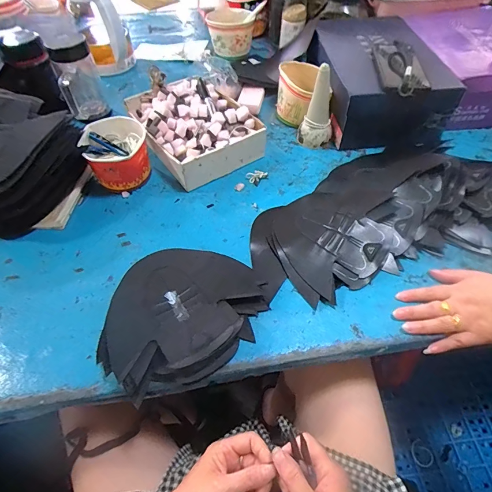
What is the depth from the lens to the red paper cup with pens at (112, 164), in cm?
59.9
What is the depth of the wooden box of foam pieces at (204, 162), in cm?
66.7
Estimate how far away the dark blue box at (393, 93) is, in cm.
69.5
